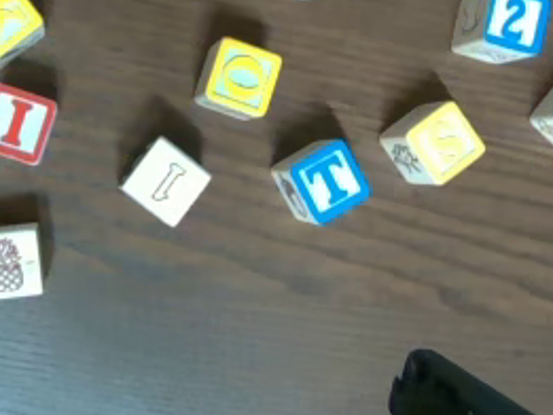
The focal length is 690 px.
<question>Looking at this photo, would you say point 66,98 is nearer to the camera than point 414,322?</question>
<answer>Yes</answer>
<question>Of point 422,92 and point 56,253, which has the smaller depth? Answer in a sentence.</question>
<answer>Point 56,253 is in front.</answer>
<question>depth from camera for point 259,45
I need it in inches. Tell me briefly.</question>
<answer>About 13.7 inches.</answer>
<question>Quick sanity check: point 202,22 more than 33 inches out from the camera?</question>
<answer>No</answer>
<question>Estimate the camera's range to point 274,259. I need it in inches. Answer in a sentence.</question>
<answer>The camera is 14.1 inches from point 274,259.</answer>
